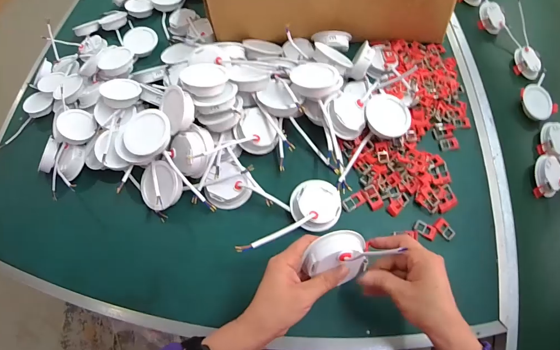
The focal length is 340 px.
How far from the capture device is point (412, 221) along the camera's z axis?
46.7 cm

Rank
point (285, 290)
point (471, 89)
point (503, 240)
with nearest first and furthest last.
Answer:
point (285, 290) < point (503, 240) < point (471, 89)

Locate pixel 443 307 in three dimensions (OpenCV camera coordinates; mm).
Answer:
(165, 139, 296)

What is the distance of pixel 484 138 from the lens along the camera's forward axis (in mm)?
515

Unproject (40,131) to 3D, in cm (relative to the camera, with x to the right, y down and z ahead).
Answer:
(-48.7, -6.8, 56.4)

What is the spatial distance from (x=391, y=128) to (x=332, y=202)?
0.141 m

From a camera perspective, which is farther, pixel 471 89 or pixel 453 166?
pixel 471 89

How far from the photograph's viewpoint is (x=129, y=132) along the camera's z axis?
0.449 meters

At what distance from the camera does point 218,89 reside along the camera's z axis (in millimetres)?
476

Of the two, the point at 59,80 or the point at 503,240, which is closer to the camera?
the point at 503,240

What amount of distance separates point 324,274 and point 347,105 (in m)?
0.261

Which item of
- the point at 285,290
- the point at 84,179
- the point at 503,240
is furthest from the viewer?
the point at 84,179

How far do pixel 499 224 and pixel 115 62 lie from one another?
0.707 metres

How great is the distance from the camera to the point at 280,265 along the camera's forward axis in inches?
13.21

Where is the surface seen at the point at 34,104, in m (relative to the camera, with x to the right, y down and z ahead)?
(-0.498, -0.123, 0.548)

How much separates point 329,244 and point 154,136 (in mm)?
277

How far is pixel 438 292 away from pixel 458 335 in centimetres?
5.6

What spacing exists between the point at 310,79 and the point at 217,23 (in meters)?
0.228

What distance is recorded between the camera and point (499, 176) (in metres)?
0.487

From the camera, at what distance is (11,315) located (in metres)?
1.122

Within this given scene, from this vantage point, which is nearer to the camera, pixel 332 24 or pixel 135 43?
pixel 332 24

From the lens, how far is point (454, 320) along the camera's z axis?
290mm

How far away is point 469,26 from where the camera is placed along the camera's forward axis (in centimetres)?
62.6
